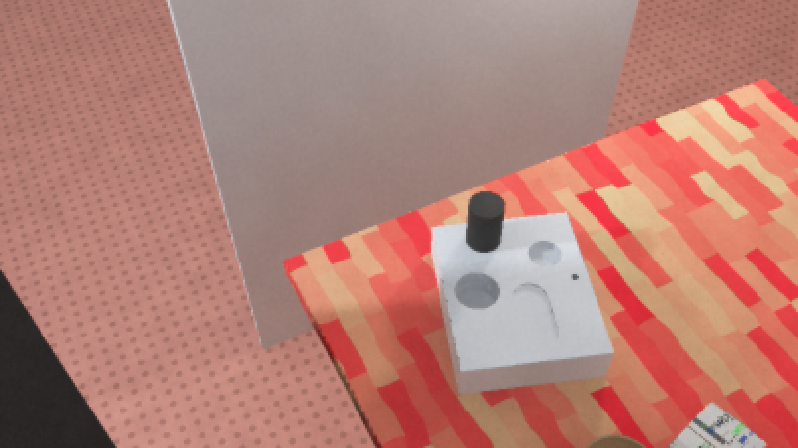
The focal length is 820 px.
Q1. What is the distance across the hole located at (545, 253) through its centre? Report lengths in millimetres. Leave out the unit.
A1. 40

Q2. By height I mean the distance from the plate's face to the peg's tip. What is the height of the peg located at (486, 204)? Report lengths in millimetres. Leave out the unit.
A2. 62

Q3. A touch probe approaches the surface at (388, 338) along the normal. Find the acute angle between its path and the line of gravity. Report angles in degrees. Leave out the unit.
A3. 0

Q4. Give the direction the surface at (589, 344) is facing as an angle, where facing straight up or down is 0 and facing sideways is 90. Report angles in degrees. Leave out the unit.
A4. 1

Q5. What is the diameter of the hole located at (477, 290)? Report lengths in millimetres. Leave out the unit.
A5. 52

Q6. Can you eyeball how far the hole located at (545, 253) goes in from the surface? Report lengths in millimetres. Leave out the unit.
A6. 11

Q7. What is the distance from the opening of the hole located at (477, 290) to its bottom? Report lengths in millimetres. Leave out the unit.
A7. 35

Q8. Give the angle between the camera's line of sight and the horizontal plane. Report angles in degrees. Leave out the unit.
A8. 49

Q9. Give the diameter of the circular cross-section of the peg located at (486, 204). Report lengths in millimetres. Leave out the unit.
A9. 42

